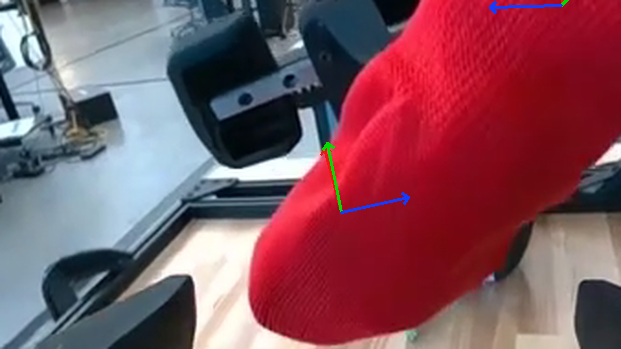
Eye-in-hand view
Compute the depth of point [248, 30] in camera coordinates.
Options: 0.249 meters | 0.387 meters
0.249 meters
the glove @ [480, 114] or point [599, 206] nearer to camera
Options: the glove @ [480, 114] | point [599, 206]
the glove @ [480, 114]
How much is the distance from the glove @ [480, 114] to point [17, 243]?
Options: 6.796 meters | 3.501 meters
3.501 meters
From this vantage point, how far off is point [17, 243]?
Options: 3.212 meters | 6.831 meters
3.212 meters
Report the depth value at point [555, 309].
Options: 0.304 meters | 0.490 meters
0.490 meters
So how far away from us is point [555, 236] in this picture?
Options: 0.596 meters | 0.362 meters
0.596 meters
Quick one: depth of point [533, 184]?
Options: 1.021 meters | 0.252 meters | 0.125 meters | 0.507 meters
0.125 meters
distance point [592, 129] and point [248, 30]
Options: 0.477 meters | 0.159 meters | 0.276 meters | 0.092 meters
0.159 meters
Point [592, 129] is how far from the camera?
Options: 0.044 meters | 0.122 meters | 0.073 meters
0.122 meters
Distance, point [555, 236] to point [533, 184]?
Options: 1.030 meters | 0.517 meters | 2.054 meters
0.517 meters
